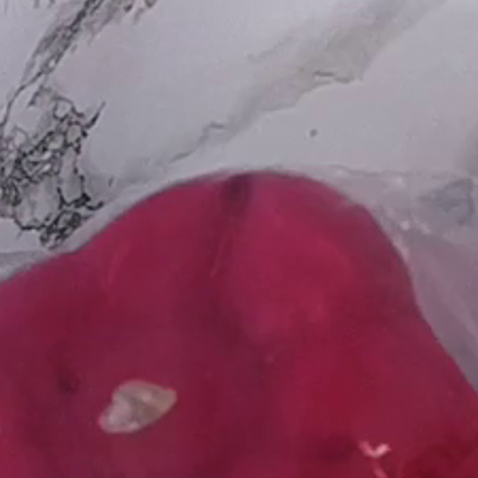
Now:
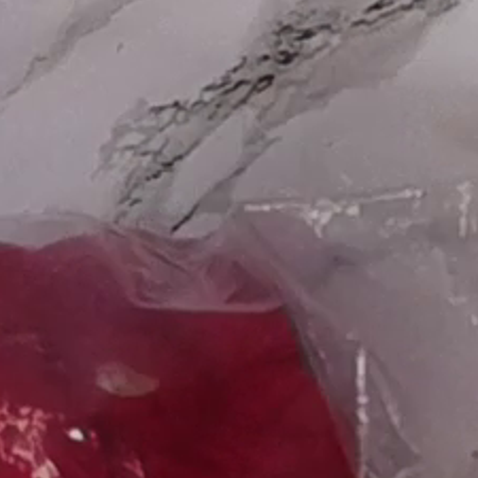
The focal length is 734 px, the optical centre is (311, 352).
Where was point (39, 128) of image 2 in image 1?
hidden
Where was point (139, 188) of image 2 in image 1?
hidden
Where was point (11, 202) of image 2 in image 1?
hidden
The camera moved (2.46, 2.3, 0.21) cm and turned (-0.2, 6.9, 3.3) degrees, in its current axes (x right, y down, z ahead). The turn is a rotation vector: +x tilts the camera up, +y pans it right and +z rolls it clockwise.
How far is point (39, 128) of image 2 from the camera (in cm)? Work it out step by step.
Same point in image 1: hidden, so can't triangulate
Depth ≈ 18.8 cm
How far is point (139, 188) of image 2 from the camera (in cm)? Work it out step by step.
Same point in image 1: hidden, so can't triangulate
Depth ≈ 16.0 cm
